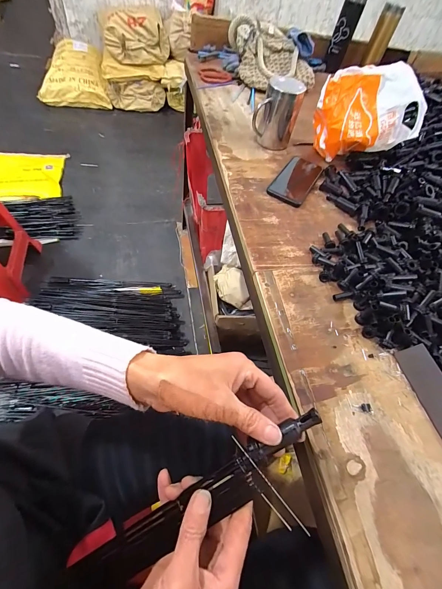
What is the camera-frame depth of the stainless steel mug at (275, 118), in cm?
60.9
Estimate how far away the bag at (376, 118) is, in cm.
58.9
